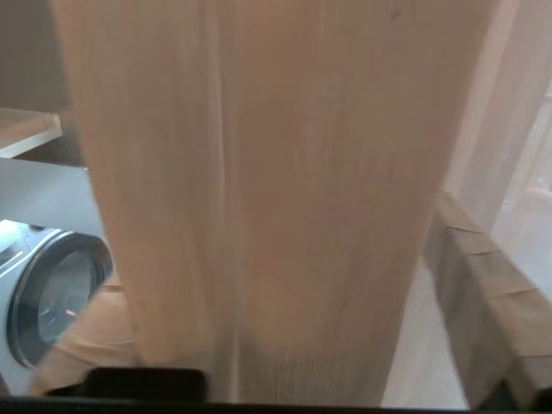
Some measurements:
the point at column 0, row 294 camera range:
104.5 centimetres
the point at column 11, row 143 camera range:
125.9 centimetres
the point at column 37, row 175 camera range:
34.0 centimetres
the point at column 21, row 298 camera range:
110.2 centimetres
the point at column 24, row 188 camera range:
34.7 centimetres
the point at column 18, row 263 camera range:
108.9 centimetres
